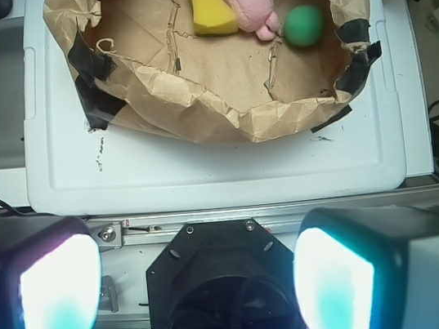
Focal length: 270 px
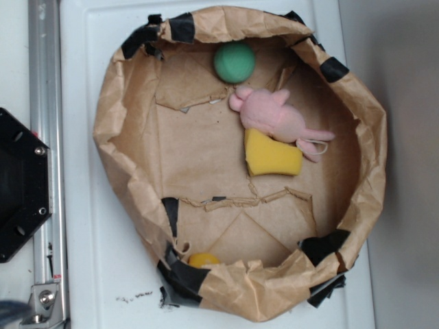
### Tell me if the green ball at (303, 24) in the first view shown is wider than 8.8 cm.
No

